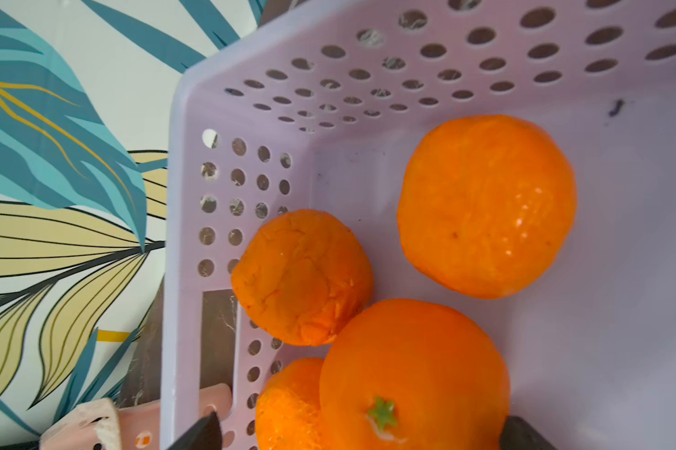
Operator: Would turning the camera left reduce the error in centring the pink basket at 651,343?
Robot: No
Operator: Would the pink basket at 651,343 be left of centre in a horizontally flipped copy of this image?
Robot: Yes
